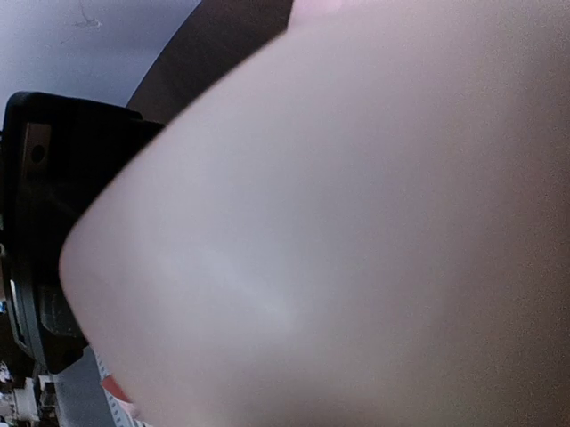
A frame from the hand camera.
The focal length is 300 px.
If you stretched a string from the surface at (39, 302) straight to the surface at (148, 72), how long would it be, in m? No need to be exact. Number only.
0.52
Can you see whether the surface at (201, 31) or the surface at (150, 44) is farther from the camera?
surface at (150, 44)
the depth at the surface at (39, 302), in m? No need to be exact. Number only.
0.07
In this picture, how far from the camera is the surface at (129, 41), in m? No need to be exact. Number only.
0.45
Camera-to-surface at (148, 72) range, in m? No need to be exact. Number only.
0.46
